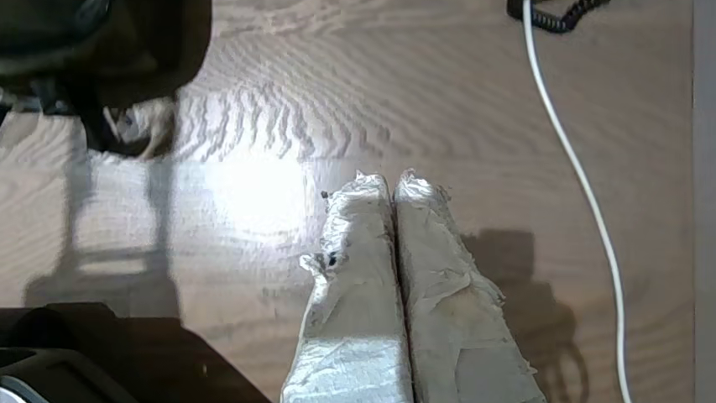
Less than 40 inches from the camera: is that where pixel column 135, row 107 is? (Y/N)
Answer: Y
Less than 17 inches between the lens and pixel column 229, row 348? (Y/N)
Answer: N
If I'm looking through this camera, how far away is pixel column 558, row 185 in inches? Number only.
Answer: 22.7
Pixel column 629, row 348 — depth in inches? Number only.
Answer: 23.0
